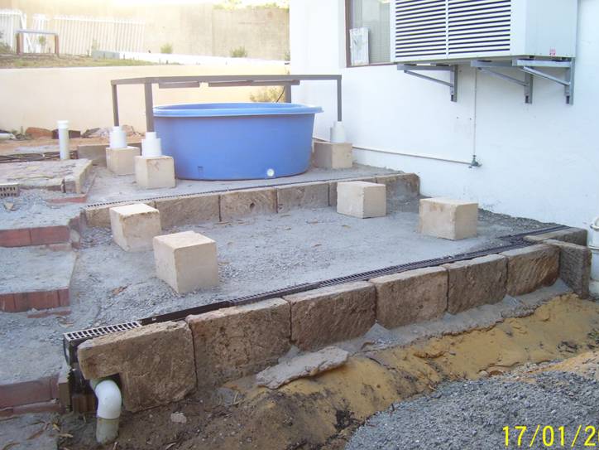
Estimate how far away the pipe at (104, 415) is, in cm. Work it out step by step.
Edges: (106, 379), (110, 441)
Physical span ≈ 26.5 cm
Span in the image = √((110 − 106)² + (441 − 379)²) = 62 px
Focal length ≈ 650 px
Distance = focal length × physical span ÷ span in the image = 650 × 26.5 ÷ 62 = 277.8 cm
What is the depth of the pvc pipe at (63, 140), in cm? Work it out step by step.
Edges: (63, 120), (64, 160)
Physical span ≈ 38.8 cm
Span in the image = √((64 − 63)² + (160 − 120)²) = 40 px
Distance = focal length × physical span ÷ span in the image = 650 × 38.8 ÷ 40 = 630.5 cm
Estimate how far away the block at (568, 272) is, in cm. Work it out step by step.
Edges: (557, 240), (584, 298)
Physical span ≈ 43.3 cm
Span in the image = √((584 − 557)² + (298 − 240)²) = 64 px
Distance = focal length × physical span ÷ span in the image = 650 × 43.3 ÷ 64 = 439.8 cm
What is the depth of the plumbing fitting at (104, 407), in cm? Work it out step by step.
Edges: (105, 379), (111, 441)
Physical span ≈ 26.6 cm
Span in the image = √((111 − 105)² + (441 − 379)²) = 62 px
Distance = focal length × physical span ÷ span in the image = 650 × 26.6 ÷ 62 = 278.9 cm
